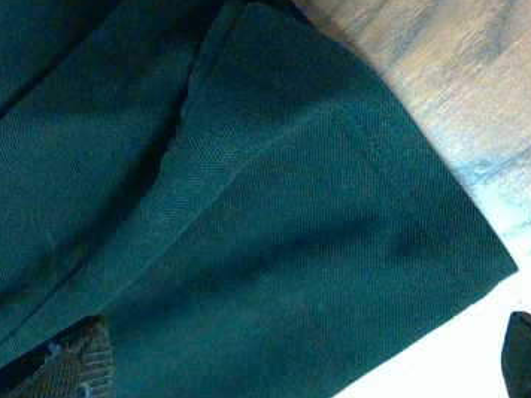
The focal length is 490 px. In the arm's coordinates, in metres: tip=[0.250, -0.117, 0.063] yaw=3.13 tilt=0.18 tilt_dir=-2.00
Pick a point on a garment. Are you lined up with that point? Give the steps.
Garment: pixel (126, 155)
Where the gripper would land: (287, 222)
Error right in the image ~ -0.052 m
Error up in the image ~ 0.024 m
Image right, in the arm's axes = (cos(yaw), sin(yaw)) = (cos(3.13), sin(3.13)) = (-1.000, 0.012)
Image up, in the arm's axes = (-sin(yaw), cos(yaw)) = (-0.012, -1.000)
Move = error right * image right + error up * image up = -0.052 * (-1.000, 0.012) + 0.024 * (-0.012, -1.000) = (0.052, -0.025) m
New position = tip + move = (0.250, -0.117) + (0.052, -0.025) = (0.302, -0.142) m
Length of the move = sqrt(0.052**2 + (-0.025)**2) = 0.058 m
Lined up (within 0.02 m)? 0.058 >= 0.02, so no
